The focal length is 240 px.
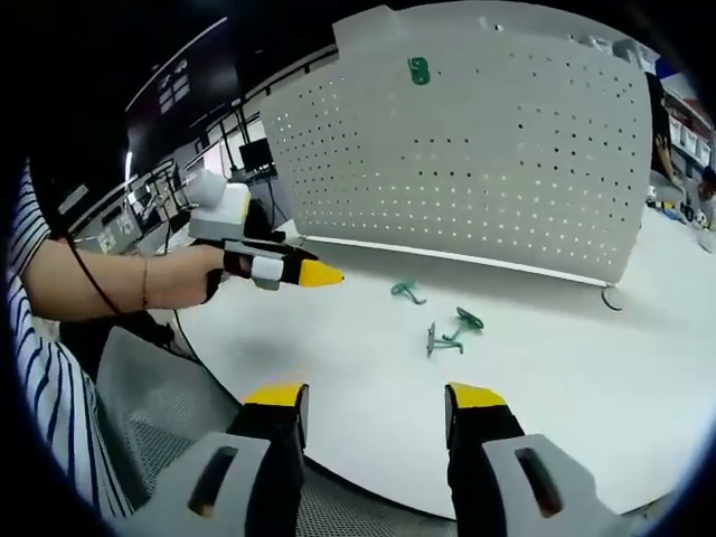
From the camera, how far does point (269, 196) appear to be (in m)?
2.385

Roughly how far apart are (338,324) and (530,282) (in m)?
0.307

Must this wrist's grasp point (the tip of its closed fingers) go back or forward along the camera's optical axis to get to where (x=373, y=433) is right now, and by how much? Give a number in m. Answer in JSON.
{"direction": "forward", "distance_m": 0.072}

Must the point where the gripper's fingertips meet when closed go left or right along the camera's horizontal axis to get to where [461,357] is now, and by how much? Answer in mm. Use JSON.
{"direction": "right", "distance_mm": 93}

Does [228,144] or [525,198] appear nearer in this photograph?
[525,198]

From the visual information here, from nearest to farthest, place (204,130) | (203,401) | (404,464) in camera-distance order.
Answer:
(404,464)
(203,401)
(204,130)

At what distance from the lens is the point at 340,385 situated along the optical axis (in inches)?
9.94

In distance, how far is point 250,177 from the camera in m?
2.534

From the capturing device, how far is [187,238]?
566 millimetres

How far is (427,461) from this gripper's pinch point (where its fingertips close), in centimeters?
12.9

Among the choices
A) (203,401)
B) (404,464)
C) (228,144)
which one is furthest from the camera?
(228,144)

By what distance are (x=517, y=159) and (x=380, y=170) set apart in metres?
0.219

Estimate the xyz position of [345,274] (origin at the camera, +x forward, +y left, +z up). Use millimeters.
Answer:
(429, 49, 1)

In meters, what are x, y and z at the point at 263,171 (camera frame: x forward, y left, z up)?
(2.510, 1.344, 1.281)

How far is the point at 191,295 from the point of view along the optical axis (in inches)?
8.04

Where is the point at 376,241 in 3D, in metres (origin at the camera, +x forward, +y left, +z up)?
(0.474, -0.009, 0.069)

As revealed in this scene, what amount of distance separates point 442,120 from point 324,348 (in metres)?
0.354

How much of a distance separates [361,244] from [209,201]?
0.340 metres

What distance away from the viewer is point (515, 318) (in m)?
0.273

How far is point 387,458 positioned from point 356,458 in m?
0.031

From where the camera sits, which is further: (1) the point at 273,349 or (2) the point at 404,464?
(1) the point at 273,349

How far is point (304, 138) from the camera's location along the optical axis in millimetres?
397

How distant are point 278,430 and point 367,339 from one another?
0.245 meters

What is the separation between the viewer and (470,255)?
382 millimetres

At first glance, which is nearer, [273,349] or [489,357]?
[489,357]

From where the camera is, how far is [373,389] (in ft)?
0.791

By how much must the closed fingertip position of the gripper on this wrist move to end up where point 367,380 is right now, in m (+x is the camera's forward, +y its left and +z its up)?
(0.125, 0.017, -0.066)
